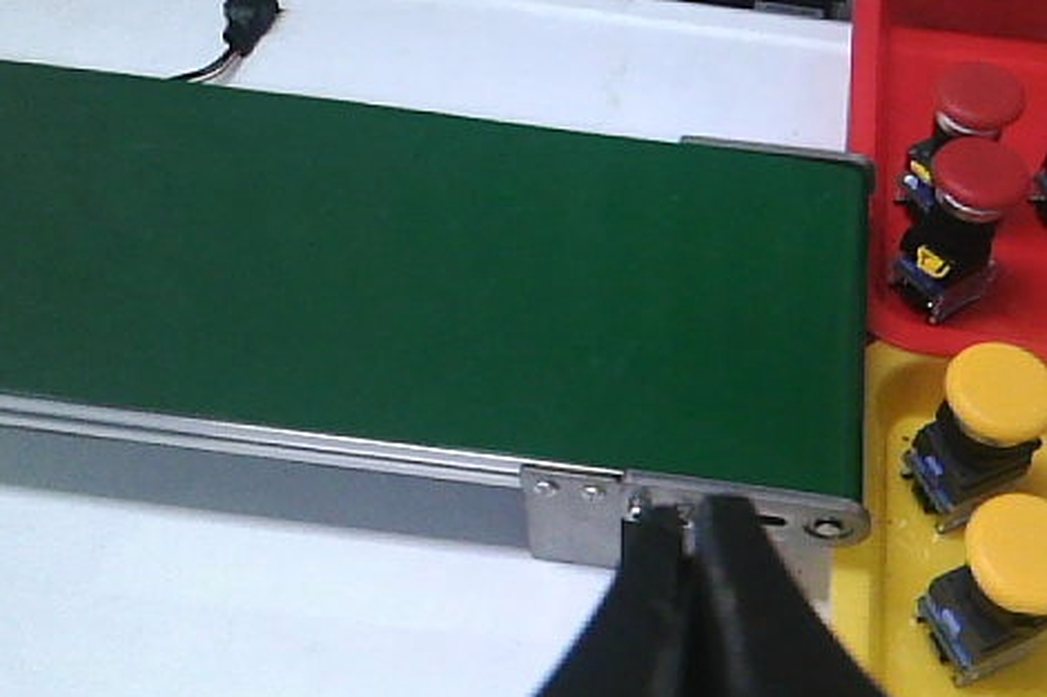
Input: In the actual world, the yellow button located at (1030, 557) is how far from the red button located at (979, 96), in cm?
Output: 20.2 centimetres
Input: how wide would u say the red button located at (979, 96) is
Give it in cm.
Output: 3.5 centimetres
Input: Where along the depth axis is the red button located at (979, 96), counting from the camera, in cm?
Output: 45.4 centimetres
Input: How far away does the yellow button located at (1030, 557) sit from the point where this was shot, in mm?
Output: 332 millimetres
